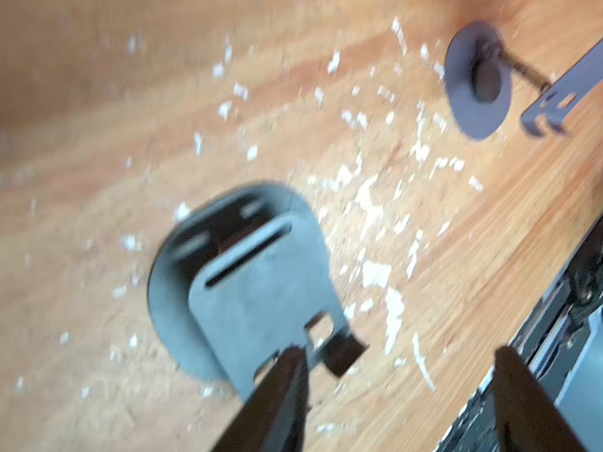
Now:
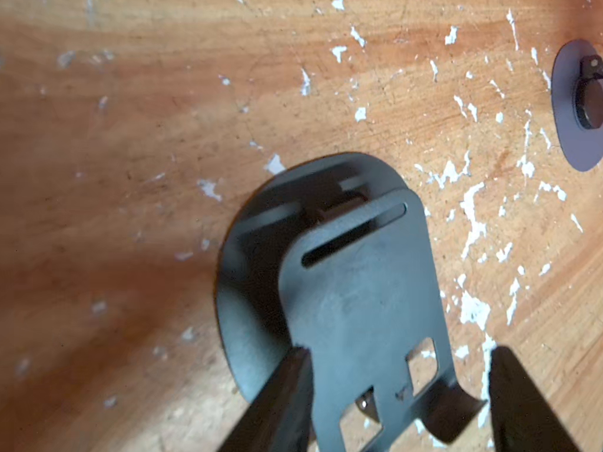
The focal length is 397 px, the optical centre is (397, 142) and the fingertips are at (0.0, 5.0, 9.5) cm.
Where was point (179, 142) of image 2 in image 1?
[100, 215]
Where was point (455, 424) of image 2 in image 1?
[346, 364]
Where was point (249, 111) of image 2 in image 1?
[153, 177]
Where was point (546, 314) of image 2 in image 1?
[447, 261]
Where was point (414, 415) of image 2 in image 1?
[317, 361]
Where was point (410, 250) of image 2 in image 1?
[299, 254]
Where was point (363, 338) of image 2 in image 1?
[265, 323]
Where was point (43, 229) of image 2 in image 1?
[12, 299]
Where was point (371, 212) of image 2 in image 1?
[261, 235]
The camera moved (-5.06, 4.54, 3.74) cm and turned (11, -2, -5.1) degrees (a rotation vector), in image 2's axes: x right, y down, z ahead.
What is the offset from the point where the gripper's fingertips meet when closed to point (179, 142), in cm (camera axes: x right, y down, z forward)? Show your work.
In image 1: (100, 215)
Lens distortion: small
Without the rotation = (100, 215) rotated by (-11, 2, 5.1) degrees = (99, 267)
Disparity in y = 267 − 142 = 125 px
Pixels from centre = 267 − 142 = 125 px
Depth = (focal length × move down − pixels from centre × move ahead) / disparity = (397 × 4.54 − 125 × 3.74) / 125 = (1802.38 − 467.5) / 125 = 1334.88 / 125 = 10.7 cm
Right of the camera = (x − centre x) × depth / focal length = (179 − 397) × 10.7 / 397 = -5.9 cm
Down from the camera = (y − centre y) × depth / focal length = (142 − 142) × 10.7 / 397 = 0.0 cm
Offset = (right, down, depth) − fingertips = (-5.9, 0.0, 10.7) − (0.0, 5.0, 9.5) = (-5.9, -5.0, 1.2) cm
Between the fingers? no
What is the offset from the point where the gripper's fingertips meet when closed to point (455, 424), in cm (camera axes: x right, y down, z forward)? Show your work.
In image 1: (346, 364)
Lens distortion: small
Without the rotation = (346, 364) rotated by (-11, 2, 5.1) degrees = (328, 470)
Disparity in x = 328 − 455 = -127 px
Pixels from centre = 328 − 397 = -69 px
Depth = (focal length × move right − pixels from centre × move ahead) / disparity = (397 × (-5.06) − (-69) × 3.74) / (-127) = (-2008.82 − (-258.06)) / (-127) = -1750.76 / (-127) = 13.8 cm
Right of the camera ≈ 2.0 cm
Down from the camera ≈ 9.2 cm
Offset = (right, down, depth) − fingertips = (2.0, 9.2, 13.8) − (0.0, 5.0, 9.5) = (2.0, 4.2, 4.3) cm
Between the fingers? no
